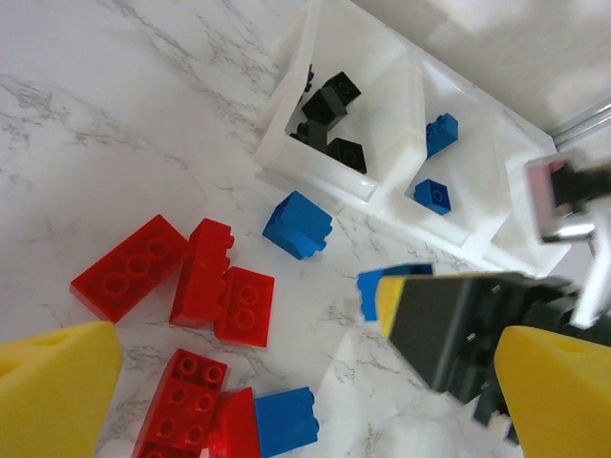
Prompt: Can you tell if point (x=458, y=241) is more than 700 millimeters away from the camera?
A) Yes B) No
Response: B

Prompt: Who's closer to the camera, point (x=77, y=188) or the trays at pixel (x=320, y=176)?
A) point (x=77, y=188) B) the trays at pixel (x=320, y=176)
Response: A

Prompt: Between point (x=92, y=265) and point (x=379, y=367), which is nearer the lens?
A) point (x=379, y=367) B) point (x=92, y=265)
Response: B

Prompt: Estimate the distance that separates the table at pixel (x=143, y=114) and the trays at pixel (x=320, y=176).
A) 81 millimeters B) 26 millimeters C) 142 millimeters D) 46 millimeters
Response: C

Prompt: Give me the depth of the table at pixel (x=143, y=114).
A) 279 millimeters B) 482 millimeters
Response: A

